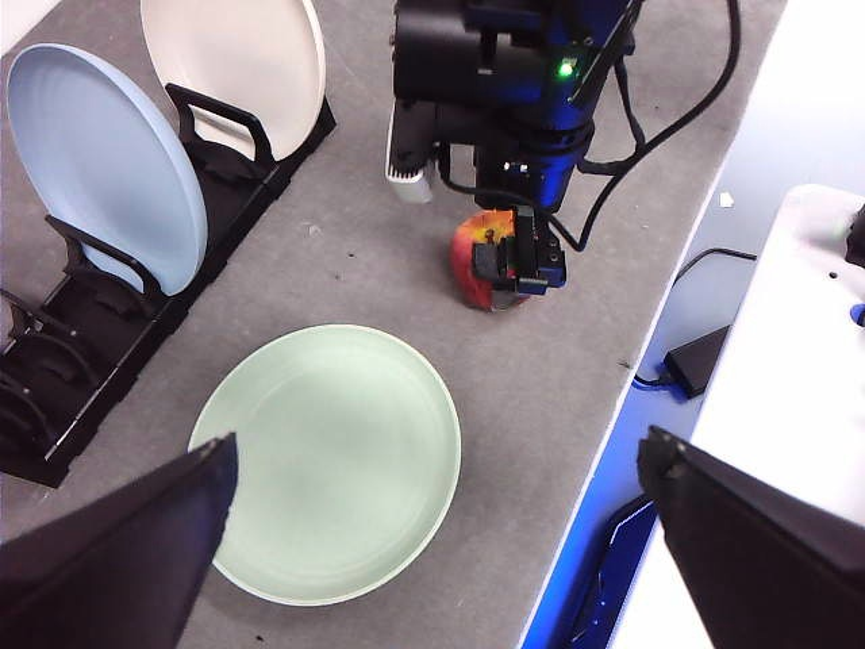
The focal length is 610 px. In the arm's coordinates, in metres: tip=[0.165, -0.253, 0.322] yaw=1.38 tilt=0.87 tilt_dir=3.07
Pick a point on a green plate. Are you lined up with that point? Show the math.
Green plate: at (341, 415)
Going straight down, the gripper lands at: (512, 596)
Gap right in the picture ~ -0.123 m
Gap up in the picture ~ 0.129 m
Picture right, in the arm's axes = (cos(yaw), sin(yaw)) = (cos(1.38), sin(1.38)) = (0.190, 0.982)
Picture up, in the arm's axes = (-sin(yaw), cos(yaw)) = (-0.982, 0.190)
Move = gap right * picture right + gap up * picture up = -0.123 * (0.190, 0.982) + 0.129 * (-0.982, 0.190) = (-0.150, -0.096) m
Goal = tip + move = (0.165, -0.253) + (-0.150, -0.096) = (0.015, -0.349) m
Distance to move = sqrt((-0.150)**2 + (-0.096)**2) = 0.178 m
Lined up (within 0.02 m)? 0.178 >= 0.02, so no
